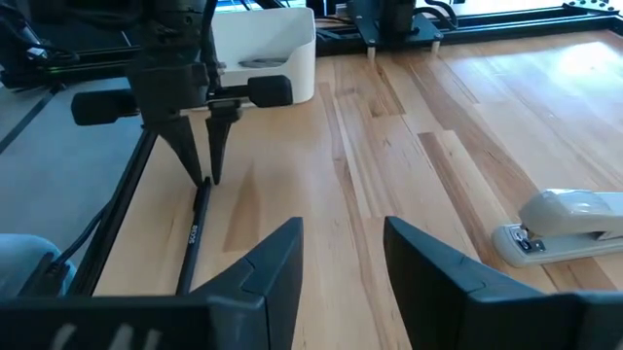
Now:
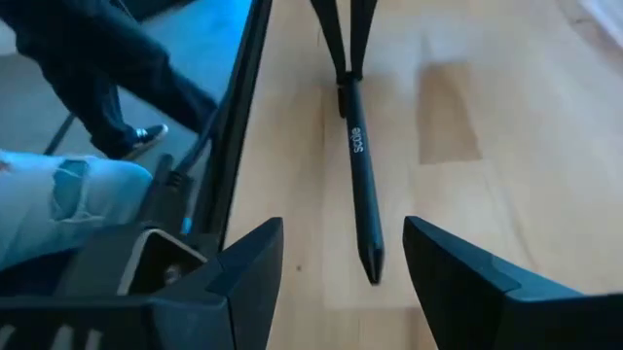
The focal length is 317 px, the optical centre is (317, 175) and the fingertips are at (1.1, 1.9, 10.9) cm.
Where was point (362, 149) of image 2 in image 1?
[194, 241]
